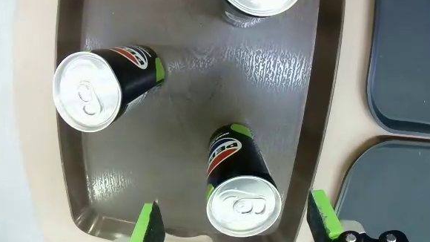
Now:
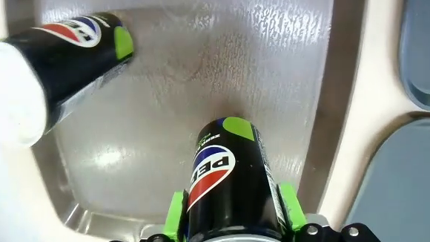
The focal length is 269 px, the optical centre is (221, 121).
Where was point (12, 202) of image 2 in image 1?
[26, 205]
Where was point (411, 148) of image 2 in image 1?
[382, 165]
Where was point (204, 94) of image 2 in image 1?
[214, 115]
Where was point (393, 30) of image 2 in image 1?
[362, 68]
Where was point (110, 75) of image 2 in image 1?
[150, 93]
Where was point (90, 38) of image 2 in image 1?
[143, 62]
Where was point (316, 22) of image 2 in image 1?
[301, 64]
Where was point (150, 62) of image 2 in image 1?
[175, 88]
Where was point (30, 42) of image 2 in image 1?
[111, 57]
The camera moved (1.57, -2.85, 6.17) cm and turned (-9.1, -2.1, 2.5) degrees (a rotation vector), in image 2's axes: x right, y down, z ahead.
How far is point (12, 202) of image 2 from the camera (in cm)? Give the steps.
In image 1: (26, 205)
Lens distortion: too large to triangulate
Estimated depth ≈ 29.8 cm
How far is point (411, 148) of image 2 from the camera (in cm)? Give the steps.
In image 1: (382, 165)
Lens distortion: too large to triangulate
Estimated depth ≈ 23.9 cm
